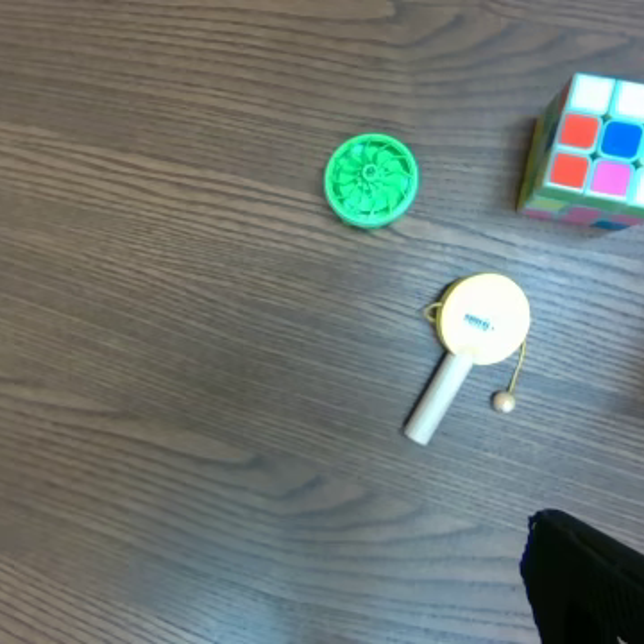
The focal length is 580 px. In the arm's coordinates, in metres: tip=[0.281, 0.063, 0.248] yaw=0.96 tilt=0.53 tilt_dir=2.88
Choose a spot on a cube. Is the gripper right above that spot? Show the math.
Cube: at (616, 147)
Going straight down, the gripper lands at: (327, 398)
Offset right in the picture ≈ 0.136 m
Offset up in the picture ≈ 0.125 m
Picture right, in the arm's axes = (cos(yaw), sin(yaw)) = (cos(0.96), sin(0.96)) = (0.574, 0.819)
Picture up, in the arm's axes = (-sin(yaw), cos(yaw)) = (-0.819, 0.574)
Move = offset right · picture right + offset up · picture up = 0.136 · (0.574, 0.819) + 0.125 · (-0.819, 0.574) = (-0.024, 0.183) m
New position = tip + move = (0.281, 0.063) + (-0.024, 0.183) = (0.257, 0.246) m
Distance to move = √((-0.024)² + 0.183²) = 0.185 m
Lined up (within 0.02 m)? 0.185 ≥ 0.02, so no
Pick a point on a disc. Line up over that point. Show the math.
Disc: at (367, 179)
Going straight down, the gripper lands at: (327, 398)
Offset right in the picture ≈ 0.023 m
Offset up in the picture ≈ 0.124 m
Picture right, in the arm's axes = (cos(yaw), sin(yaw)) = (cos(0.96), sin(0.96)) = (0.574, 0.819)
Picture up, in the arm's axes = (-sin(yaw), cos(yaw)) = (-0.819, 0.574)
Move = offset right · picture right + offset up · picture up = 0.023 · (0.574, 0.819) + 0.124 · (-0.819, 0.574) = (-0.088, 0.090) m
New position = tip + move = (0.281, 0.063) + (-0.088, 0.090) = (0.193, 0.153) m
Distance to move = √((-0.088)² + 0.090²) = 0.126 m
Lined up already (within 0.02 m)? 0.126 ≥ 0.02, so no
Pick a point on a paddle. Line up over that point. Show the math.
Paddle: at (469, 349)
Going straight down, the gripper lands at: (327, 398)
Offset right in the picture ≈ 0.078 m
Offset up in the picture ≈ 0.030 m
Picture right, in the arm's axes = (cos(yaw), sin(yaw)) = (cos(0.96), sin(0.96)) = (0.574, 0.819)
Picture up, in the arm's axes = (-sin(yaw), cos(yaw)) = (-0.819, 0.574)
Move = offset right · picture right + offset up · picture up = 0.078 · (0.574, 0.819) + 0.030 · (-0.819, 0.574) = (0.020, 0.081) m
New position = tip + move = (0.281, 0.063) + (0.020, 0.081) = (0.301, 0.144) m
Distance to move = √(0.020² + 0.081²) = 0.083 m
Lined up already (within 0.02 m)? 0.083 ≥ 0.02, so no
